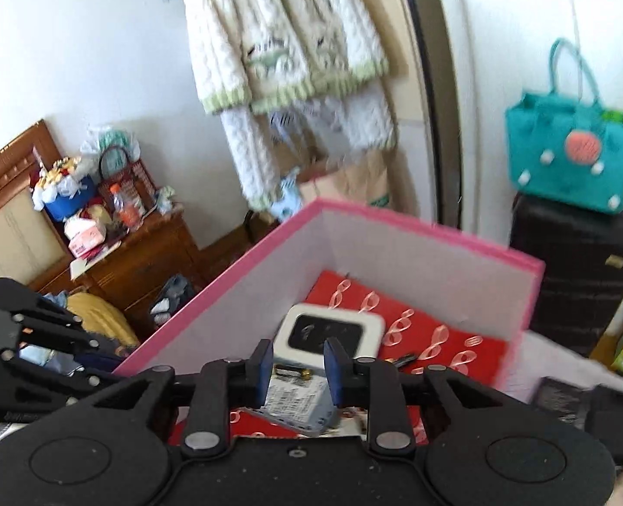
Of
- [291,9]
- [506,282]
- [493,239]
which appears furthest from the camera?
[493,239]

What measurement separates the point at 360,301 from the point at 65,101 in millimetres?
1365

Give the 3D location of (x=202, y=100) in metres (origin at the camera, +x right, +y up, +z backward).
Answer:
(-0.280, 0.408, -0.751)

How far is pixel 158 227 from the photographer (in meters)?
1.014

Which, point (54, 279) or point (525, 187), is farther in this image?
point (54, 279)

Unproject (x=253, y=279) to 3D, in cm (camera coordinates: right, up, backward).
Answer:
(-4.9, -2.2, -27.3)

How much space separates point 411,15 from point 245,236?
1.372 m

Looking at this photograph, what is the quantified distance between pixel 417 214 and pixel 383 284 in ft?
3.548

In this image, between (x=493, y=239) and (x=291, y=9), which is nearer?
(x=291, y=9)

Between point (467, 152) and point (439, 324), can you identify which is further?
point (467, 152)

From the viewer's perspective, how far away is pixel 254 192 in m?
0.981

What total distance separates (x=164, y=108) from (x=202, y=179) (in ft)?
1.305

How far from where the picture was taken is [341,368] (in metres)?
0.096

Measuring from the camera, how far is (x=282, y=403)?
248 mm

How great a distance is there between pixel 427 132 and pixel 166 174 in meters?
1.104

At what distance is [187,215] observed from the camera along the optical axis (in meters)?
1.471

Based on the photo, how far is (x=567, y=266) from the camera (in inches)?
22.87

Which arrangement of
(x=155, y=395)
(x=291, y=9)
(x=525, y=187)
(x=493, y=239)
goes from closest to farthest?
(x=155, y=395)
(x=525, y=187)
(x=291, y=9)
(x=493, y=239)

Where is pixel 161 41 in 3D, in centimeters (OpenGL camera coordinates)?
(-62.2, 92.5, -105.7)

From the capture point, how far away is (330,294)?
1.069 feet

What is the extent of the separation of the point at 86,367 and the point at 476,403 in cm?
22.4

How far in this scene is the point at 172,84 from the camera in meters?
1.182

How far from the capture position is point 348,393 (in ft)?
0.293
